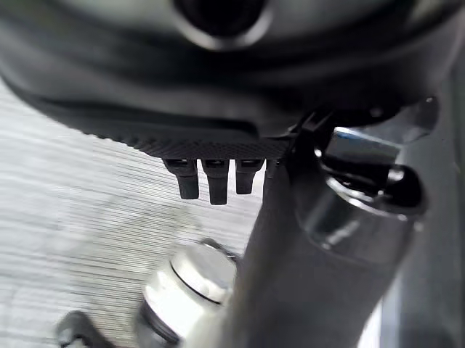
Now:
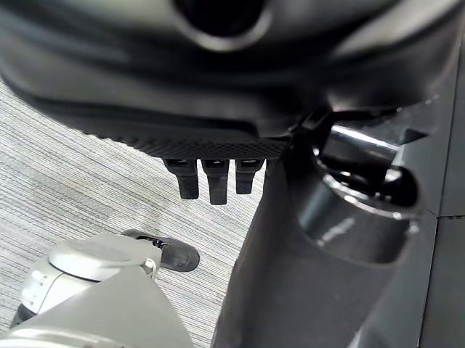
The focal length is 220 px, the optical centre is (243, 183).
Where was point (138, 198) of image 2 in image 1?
hidden
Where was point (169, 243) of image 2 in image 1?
hidden
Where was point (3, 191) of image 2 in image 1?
hidden
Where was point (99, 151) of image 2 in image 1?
hidden
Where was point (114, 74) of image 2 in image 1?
on the gripper
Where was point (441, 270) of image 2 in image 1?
out of view
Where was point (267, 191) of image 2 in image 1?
on the gripper
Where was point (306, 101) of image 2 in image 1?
on the gripper
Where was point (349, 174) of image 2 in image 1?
moved
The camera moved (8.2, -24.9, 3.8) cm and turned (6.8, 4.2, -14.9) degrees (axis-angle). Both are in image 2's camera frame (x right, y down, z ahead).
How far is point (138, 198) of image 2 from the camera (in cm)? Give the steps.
Same point in image 1: hidden, so can't triangulate
Depth by eye ≈ 54.3 cm
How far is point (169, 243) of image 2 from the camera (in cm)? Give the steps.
Same point in image 1: hidden, so can't triangulate
Depth by eye ≈ 53.3 cm
